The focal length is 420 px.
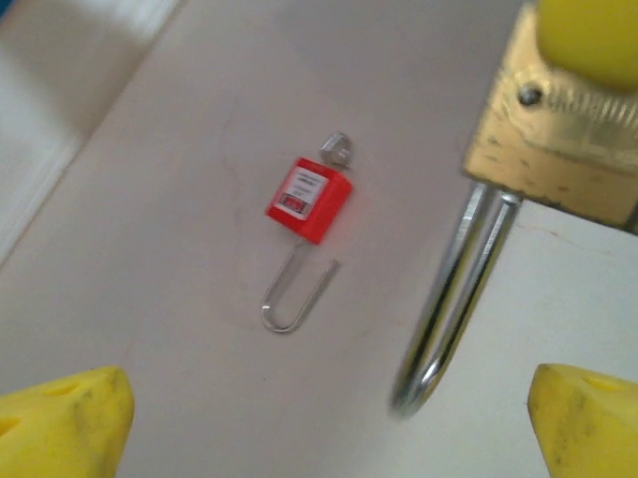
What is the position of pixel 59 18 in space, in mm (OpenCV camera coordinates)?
(-286, -242, 457)

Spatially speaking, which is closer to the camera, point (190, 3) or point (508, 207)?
point (508, 207)

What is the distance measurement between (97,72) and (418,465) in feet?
1.75

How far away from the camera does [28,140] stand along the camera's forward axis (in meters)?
0.48

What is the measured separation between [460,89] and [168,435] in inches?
11.34

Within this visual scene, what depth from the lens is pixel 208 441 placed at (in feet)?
0.84

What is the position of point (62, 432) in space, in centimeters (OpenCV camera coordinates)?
(-4.5, 3.4, 7.3)

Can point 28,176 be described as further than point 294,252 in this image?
Yes

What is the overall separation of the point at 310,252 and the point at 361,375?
84 mm

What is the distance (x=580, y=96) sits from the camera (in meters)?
0.06

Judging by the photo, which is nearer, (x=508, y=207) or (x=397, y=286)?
(x=508, y=207)

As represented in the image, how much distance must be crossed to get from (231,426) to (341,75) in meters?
0.26

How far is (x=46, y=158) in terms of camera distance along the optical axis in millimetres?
495

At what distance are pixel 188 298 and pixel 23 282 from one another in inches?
10.58

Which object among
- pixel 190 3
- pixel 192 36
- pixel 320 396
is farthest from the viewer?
pixel 190 3

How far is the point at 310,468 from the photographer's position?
8.57 inches

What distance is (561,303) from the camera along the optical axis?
0.612 feet

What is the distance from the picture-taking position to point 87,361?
1.140ft

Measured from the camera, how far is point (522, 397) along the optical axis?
0.18 meters

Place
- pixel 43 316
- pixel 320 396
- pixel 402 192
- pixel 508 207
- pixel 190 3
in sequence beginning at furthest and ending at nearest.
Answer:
pixel 190 3 > pixel 43 316 > pixel 402 192 > pixel 320 396 > pixel 508 207

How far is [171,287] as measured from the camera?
0.33 metres

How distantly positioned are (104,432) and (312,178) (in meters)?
0.20

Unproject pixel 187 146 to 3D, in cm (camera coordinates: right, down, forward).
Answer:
(-12.3, -8.7, 39.3)
